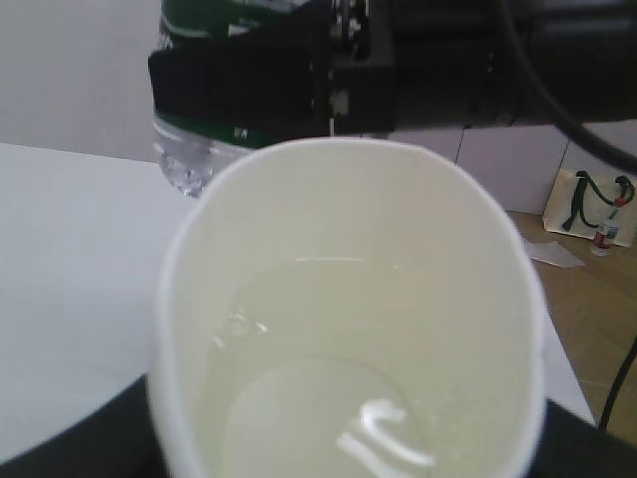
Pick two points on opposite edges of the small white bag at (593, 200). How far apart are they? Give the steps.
Actual size ≈ 27.0 cm
Opposite edges: (586, 238), (599, 175)
Size in pixels = √((599 − 586)² + (238 − 175)²) = 64 px
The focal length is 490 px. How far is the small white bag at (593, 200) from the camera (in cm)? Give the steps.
Depth = focal length × actual size ÷ size in pixels = 490 × 27.0 ÷ 64 = 206.7 cm
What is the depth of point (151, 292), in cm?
32.1
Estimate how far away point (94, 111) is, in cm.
75.4
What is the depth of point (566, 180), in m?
2.026
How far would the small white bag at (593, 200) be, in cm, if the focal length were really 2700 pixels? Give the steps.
Depth = focal length × actual size ÷ size in pixels = 2700 × 27.0 ÷ 64 = 1139.1 cm
